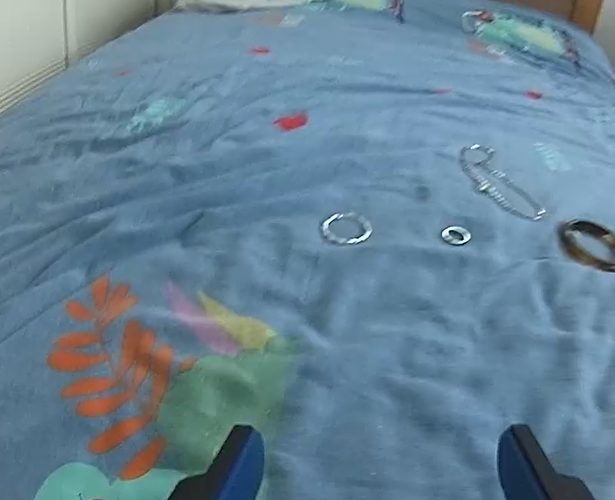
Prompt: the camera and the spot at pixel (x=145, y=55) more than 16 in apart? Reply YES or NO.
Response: YES

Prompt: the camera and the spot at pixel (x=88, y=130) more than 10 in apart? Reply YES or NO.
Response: YES

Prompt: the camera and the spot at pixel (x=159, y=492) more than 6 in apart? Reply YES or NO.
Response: YES

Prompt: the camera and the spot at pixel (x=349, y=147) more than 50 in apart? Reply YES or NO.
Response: NO

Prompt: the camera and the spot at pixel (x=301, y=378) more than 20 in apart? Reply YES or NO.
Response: NO

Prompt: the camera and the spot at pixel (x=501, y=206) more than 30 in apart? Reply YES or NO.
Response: NO

